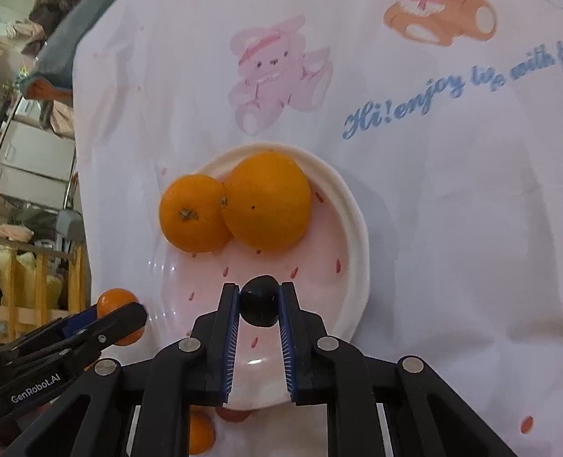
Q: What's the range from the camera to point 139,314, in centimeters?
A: It's roughly 16.2 cm from the lens.
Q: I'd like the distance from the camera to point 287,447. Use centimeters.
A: 15.4 cm from the camera.
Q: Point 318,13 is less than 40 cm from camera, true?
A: yep
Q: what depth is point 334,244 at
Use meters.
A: Close to 0.175 m.
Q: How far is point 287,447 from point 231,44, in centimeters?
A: Around 39.2 cm, point to point.
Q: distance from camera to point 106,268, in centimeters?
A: Point 106,268 sits about 27.3 cm away.
